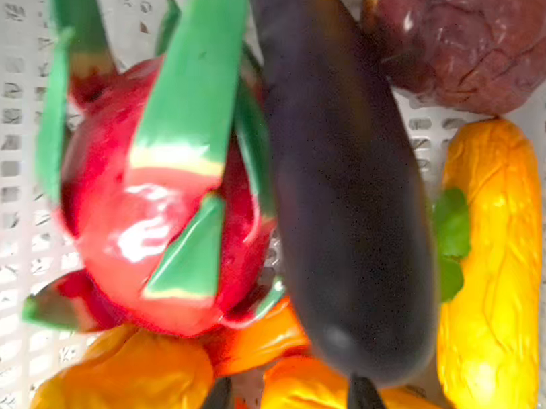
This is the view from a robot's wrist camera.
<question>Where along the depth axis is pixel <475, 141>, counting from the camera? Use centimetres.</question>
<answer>Close to 17.6 centimetres.</answer>
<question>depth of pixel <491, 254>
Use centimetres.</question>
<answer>It's 17.2 centimetres away.</answer>
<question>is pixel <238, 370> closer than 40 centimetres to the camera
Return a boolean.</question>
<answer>true</answer>
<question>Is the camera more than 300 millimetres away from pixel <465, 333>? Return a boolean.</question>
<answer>false</answer>
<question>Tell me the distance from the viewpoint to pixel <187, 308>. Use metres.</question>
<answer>Looks like 0.169 metres.</answer>
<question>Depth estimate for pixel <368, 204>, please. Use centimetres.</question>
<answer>Roughly 12.4 centimetres.</answer>
